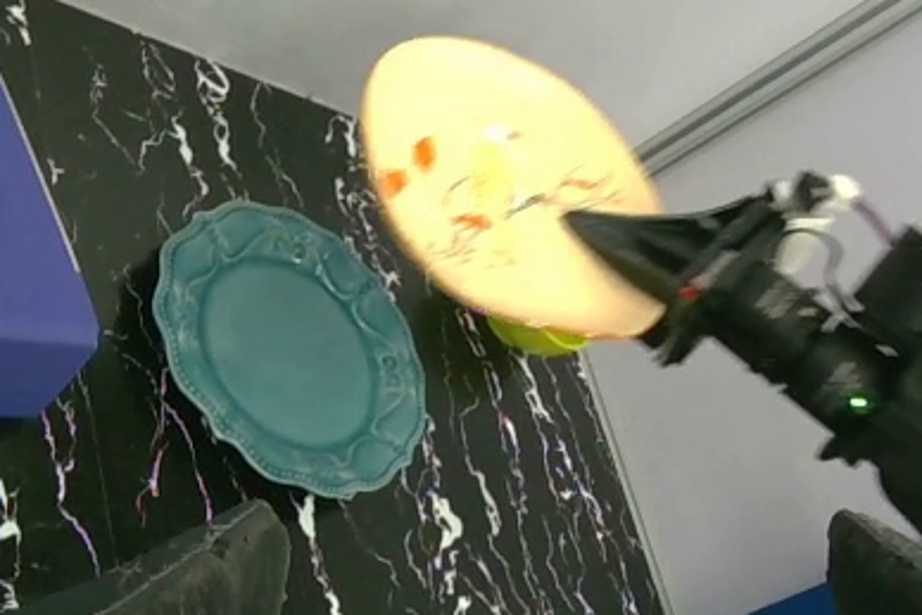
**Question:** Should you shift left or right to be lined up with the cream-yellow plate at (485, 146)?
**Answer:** Left

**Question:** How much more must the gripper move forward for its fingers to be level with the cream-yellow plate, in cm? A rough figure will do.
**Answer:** 38 centimetres

